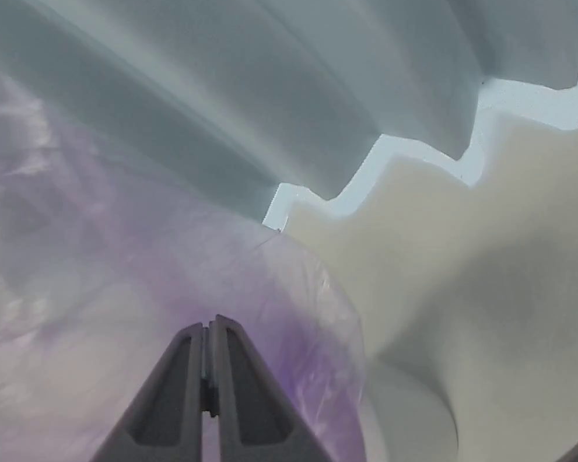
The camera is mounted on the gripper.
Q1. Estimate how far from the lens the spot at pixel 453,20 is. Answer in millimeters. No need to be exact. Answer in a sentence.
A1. I'd say 276 mm.

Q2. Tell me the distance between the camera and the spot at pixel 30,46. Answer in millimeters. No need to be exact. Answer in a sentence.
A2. I'd estimate 279 mm.

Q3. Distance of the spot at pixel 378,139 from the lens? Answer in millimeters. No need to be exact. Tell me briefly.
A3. About 500 mm from the camera.

